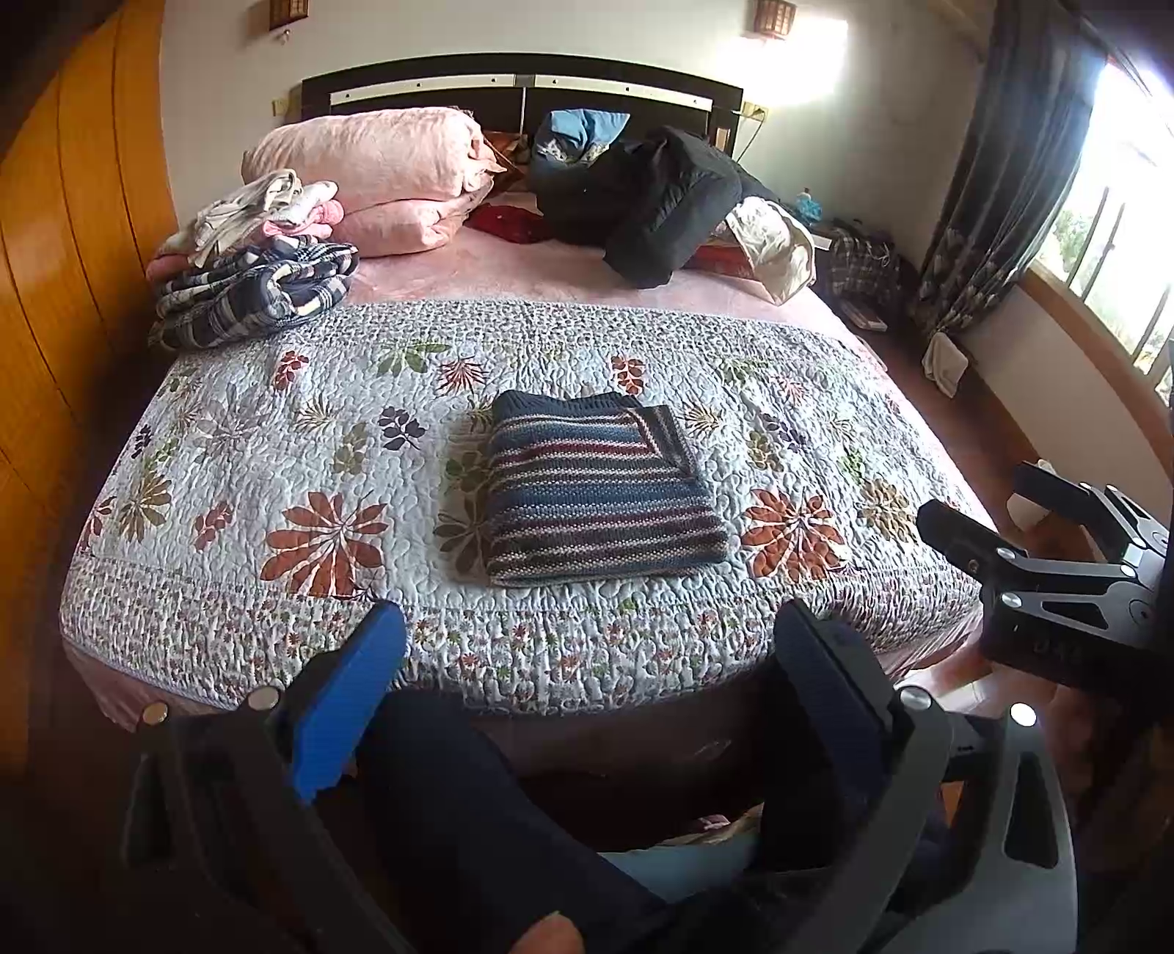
Would a 17 centimetres slot accommodate the knitted sweater at (x=596, y=492) widthwise? True or false?
False.
Which lies at the greater depth: the black jacket at (x=650, y=200) or the knitted sweater at (x=596, y=492)?
The black jacket.
Depth of the pink blanket at (x=430, y=150) from the viewer? Say it as you would aloud.
Seventy-six centimetres.
